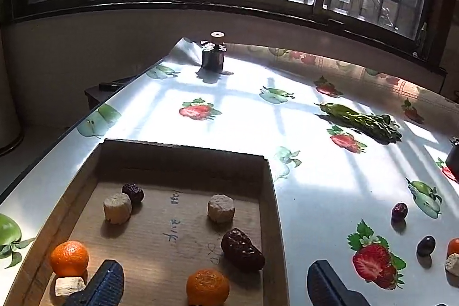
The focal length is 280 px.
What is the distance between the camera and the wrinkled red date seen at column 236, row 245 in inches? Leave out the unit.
9.3
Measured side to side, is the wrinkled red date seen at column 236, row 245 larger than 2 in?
No.
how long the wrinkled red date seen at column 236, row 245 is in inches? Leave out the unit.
1.7
